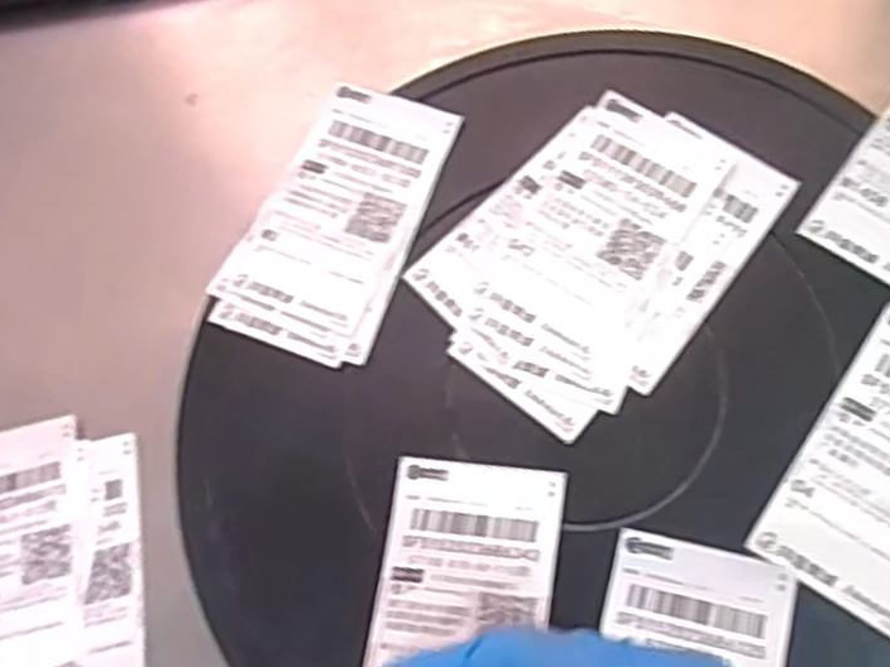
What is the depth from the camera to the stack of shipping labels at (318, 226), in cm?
47.7
